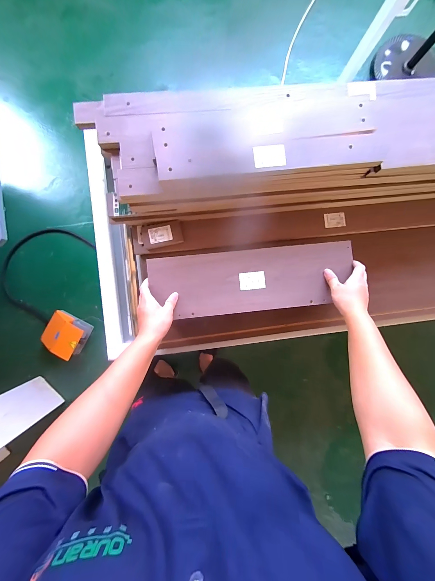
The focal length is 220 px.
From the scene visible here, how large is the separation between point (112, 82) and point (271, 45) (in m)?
1.055

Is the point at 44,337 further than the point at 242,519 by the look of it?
Yes

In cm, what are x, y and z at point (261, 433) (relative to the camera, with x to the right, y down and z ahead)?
(9.3, 30.0, 47.1)

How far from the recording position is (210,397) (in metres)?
0.525

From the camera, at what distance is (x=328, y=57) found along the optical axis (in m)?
1.444

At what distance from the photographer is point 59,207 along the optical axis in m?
1.316

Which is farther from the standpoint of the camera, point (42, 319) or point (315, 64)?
point (315, 64)

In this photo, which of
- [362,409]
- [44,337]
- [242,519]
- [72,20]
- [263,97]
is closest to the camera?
[242,519]

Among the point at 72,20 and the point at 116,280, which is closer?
the point at 116,280

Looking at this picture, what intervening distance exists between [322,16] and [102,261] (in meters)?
1.956

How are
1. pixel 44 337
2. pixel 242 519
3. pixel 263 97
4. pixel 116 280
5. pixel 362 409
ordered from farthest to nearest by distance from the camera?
pixel 44 337 → pixel 116 280 → pixel 263 97 → pixel 362 409 → pixel 242 519

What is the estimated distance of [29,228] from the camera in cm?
127.9

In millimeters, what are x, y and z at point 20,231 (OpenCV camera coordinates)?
(-1108, -331, 1261)

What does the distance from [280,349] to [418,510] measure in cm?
138.4

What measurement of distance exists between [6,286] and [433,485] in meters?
1.708

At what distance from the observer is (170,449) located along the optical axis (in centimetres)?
30.4

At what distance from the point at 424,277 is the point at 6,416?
182.8 centimetres

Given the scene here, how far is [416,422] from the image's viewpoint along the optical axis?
31.3 centimetres

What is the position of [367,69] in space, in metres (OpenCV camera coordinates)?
(0.960, -1.412, 1.431)

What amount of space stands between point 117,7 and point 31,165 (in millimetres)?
1185

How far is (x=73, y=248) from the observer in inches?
51.98

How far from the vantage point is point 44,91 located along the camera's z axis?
4.483 feet

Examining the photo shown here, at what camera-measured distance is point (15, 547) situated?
0.650ft
